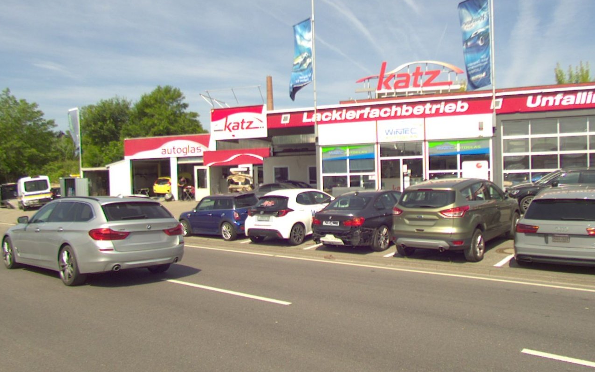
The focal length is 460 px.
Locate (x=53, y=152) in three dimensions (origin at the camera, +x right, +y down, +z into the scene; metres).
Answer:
(-29.21, -3.86, 55.84)

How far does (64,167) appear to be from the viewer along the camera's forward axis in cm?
5344

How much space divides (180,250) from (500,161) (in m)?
15.9

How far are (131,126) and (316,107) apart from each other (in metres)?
34.9

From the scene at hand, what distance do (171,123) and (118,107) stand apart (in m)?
7.44

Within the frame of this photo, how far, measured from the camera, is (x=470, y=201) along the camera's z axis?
9.47 m

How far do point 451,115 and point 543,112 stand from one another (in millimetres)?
3487

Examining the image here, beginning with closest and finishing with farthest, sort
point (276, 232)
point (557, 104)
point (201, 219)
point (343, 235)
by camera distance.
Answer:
point (201, 219) → point (343, 235) → point (276, 232) → point (557, 104)

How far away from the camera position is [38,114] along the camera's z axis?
5285 cm

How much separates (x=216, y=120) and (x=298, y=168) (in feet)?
24.5

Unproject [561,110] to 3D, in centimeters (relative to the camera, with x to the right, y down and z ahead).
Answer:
(1044, -289, 1833)

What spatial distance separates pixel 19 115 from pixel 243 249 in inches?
1928

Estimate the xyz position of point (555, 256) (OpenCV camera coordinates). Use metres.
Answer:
(4.43, 1.17, 7.96)

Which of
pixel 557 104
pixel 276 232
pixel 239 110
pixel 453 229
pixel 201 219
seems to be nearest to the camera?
pixel 201 219

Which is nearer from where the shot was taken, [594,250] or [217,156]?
[594,250]

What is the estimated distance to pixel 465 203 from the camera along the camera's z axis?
30.3 feet

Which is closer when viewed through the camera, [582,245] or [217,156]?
[582,245]

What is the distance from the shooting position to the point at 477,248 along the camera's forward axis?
373 inches

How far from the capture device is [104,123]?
4882 cm

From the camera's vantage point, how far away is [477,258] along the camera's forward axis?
9.54 metres

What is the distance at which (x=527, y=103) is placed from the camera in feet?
61.1

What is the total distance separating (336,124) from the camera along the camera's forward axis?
21114 mm

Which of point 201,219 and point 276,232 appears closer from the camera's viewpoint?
point 201,219
